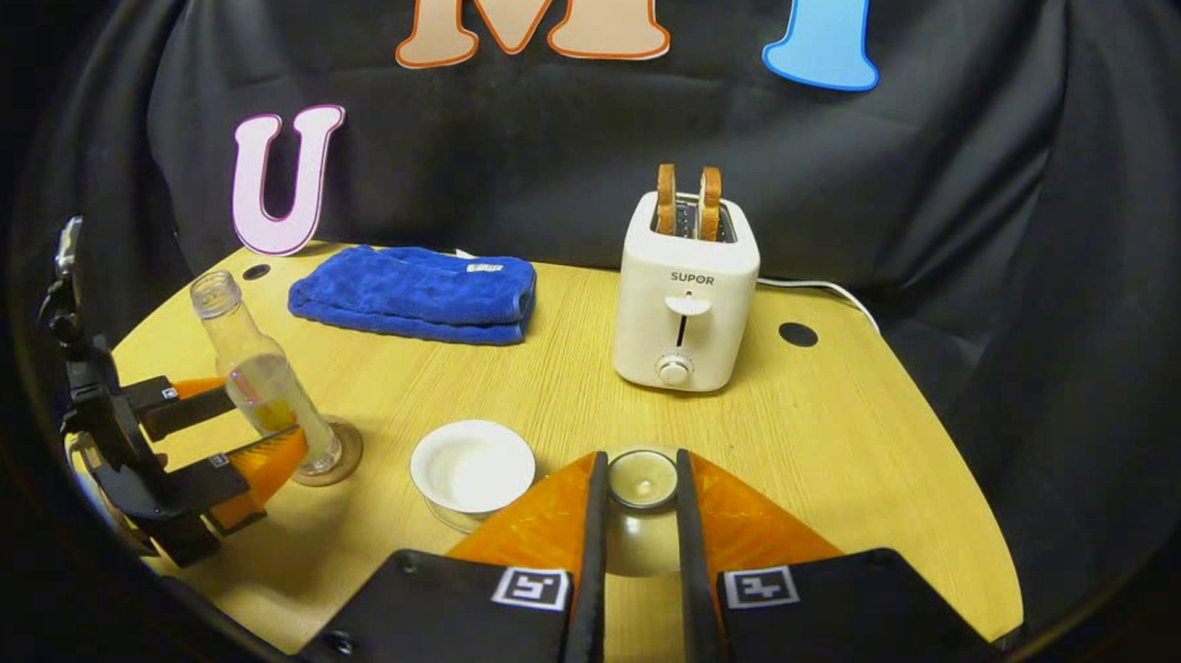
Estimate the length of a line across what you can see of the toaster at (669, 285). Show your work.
Actual span: about 11.5 cm
Edge pixels: (619, 279), (752, 296)
Span in pixels = sqrt((752 - 619)^2 + (296 - 279)^2) = 134 px
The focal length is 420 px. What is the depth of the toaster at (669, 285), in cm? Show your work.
Depth = focal length * actual span / span in pixels = 420 * 11.5 / 134 = 36.0 cm
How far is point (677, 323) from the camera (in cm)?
36.1
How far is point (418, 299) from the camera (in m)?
0.453
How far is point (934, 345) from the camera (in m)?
0.605
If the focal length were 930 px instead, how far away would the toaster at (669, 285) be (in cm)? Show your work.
Depth = focal length * actual span / span in pixels = 930 * 11.5 / 134 = 79.8 cm
